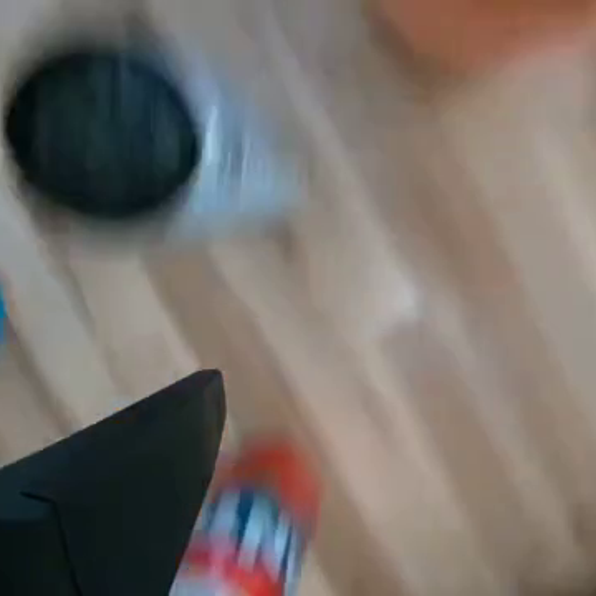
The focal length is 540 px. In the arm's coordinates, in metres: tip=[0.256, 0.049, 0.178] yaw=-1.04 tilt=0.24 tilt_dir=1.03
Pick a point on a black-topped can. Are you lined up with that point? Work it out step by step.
Black-topped can: pixel (103, 134)
Going straight down, the gripper lands at: (433, 282)
Error right in the image ≈ -0.085 m
Error up in the image ≈ 0.056 m
Image right, in the arm's axes = (cos(yaw), sin(yaw)) = (cos(-1.04), sin(-1.04)) = (0.506, -0.862)
Image up, in the arm's axes = (-sin(yaw), cos(yaw)) = (0.862, 0.506)
Move = error right × image right + error up × image up = -0.085 × (0.506, -0.862) + 0.056 × (0.862, 0.506) = (0.005, 0.102) m
New position = tip + move = (0.256, 0.049) + (0.005, 0.102) = (0.261, 0.151) m
Distance to move = √(0.005² + 0.102²) = 0.102 m
Lined up (within 0.02 m)? 0.102 ≥ 0.02, so no
